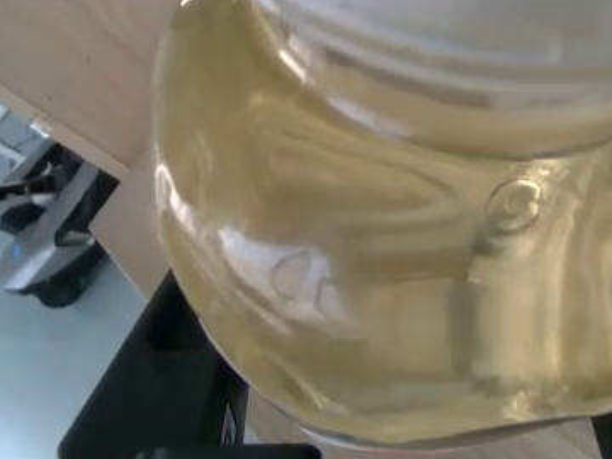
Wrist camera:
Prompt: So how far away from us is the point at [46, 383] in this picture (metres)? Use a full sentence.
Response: Along the camera's viewing axis, the point at [46, 383] is 1.74 m out.

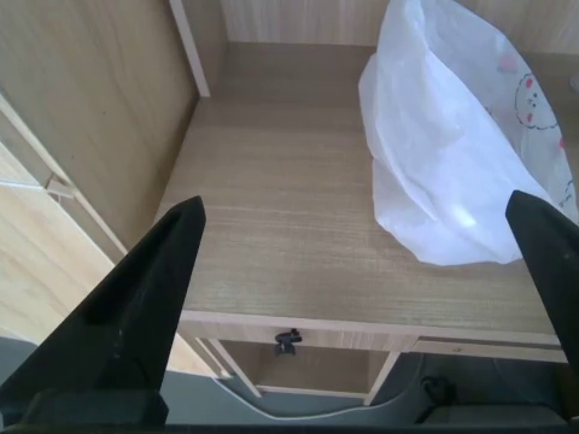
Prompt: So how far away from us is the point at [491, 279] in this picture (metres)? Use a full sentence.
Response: Along the camera's viewing axis, the point at [491, 279] is 0.39 m out.

